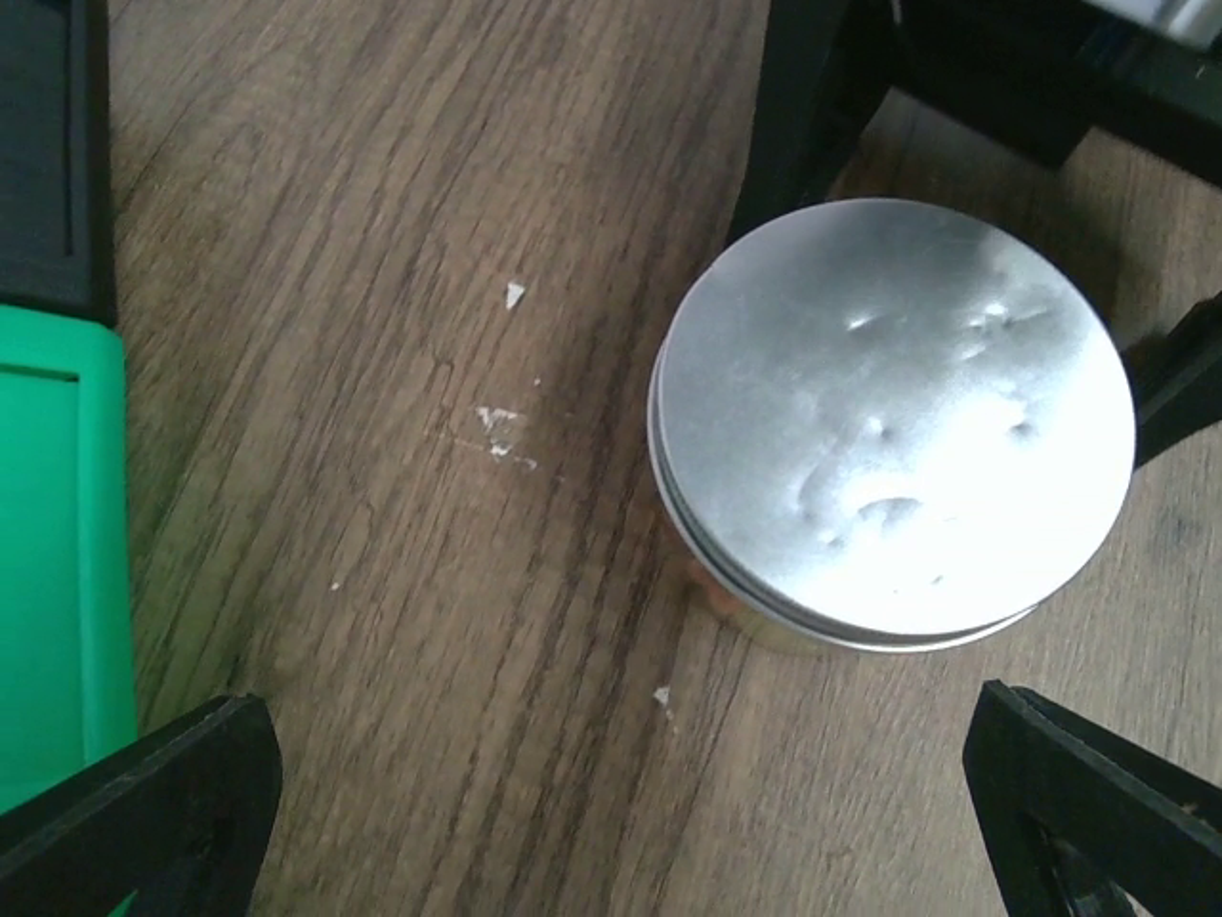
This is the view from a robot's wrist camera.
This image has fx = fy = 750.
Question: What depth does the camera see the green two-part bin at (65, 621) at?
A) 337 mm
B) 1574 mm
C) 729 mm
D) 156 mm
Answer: D) 156 mm

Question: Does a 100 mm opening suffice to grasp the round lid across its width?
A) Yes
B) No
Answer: A) Yes

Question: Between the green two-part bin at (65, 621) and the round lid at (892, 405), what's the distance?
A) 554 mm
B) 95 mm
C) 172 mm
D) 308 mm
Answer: C) 172 mm

